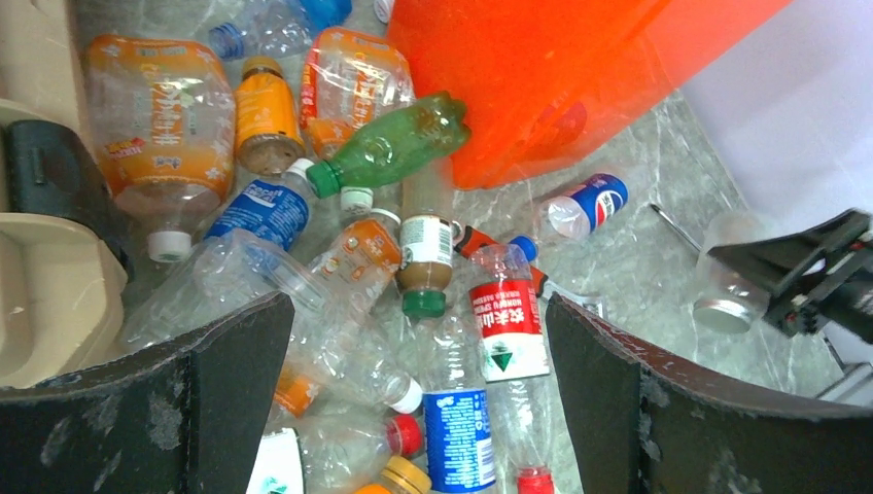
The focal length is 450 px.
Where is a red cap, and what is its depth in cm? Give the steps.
Pixel: (405, 431)
Edges: (405, 415), (405, 455)
Size in the image = 455 - 415 = 40 px
Physical size ≈ 3.2 cm
Depth = focal length × physical size / size in the image = 450 × 3.2 / 40 = 36.0 cm
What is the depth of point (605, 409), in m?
0.098
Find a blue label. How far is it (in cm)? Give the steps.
Pixel: (456, 409)
Edges: (427, 444), (490, 439)
Size in the image = √((490 - 427)² + (444 - 439)²) = 63 px
Physical size ≈ 5.3 cm
Depth = focal length × physical size / size in the image = 450 × 5.3 / 63 = 37.9 cm
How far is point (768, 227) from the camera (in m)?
0.728
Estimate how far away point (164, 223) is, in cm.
35.4
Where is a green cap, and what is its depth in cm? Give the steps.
Pixel: (422, 303)
Edges: (403, 305), (445, 305)
Size in the image = 445 - 403 = 42 px
Physical size ≈ 3.9 cm
Depth = focal length × physical size / size in the image = 450 × 3.9 / 42 = 41.8 cm
